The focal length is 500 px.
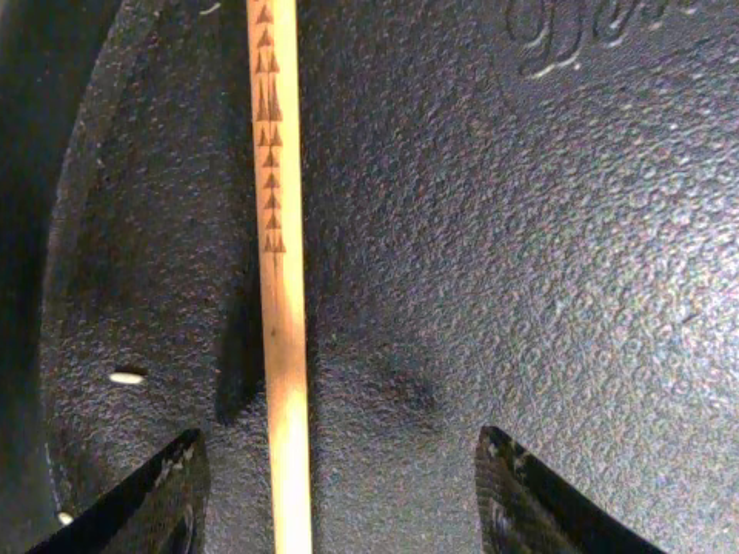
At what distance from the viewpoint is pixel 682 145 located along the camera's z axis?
9.5 centimetres

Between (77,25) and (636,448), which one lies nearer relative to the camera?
(77,25)

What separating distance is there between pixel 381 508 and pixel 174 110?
0.305 ft

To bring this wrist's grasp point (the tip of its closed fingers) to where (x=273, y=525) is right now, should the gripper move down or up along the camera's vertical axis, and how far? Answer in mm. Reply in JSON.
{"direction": "down", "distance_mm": 21}

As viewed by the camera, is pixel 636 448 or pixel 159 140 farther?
pixel 636 448

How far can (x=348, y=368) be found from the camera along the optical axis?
0.337 ft

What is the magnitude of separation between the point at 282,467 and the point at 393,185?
0.198 ft

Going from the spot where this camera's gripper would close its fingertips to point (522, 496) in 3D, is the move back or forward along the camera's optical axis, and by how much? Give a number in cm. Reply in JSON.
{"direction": "back", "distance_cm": 2.3}

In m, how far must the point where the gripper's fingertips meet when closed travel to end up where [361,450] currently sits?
0.013

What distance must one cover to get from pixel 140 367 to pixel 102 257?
0.92 inches

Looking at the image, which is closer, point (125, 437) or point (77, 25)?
point (77, 25)

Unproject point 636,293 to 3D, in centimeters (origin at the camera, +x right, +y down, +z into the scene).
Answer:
(5.3, 0.3, 10.2)

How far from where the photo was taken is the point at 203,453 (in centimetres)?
9.2

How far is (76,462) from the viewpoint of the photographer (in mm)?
104

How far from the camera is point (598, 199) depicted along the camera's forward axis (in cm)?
9.7

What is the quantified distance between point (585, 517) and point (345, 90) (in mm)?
76

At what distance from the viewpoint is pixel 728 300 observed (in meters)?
0.102

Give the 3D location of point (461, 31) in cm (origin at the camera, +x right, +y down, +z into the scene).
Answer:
(1.6, -4.3, 8.9)

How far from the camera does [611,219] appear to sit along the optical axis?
0.321 ft

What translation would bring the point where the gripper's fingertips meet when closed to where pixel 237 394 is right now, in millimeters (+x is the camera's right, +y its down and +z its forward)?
(-22, -10, 7)

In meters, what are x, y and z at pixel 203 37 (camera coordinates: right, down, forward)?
(-0.029, -0.042, 0.086)

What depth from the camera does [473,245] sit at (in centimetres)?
9.8

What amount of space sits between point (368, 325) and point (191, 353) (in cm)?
3.6

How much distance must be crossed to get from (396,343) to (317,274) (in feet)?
0.070

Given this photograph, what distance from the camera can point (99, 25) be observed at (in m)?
0.083
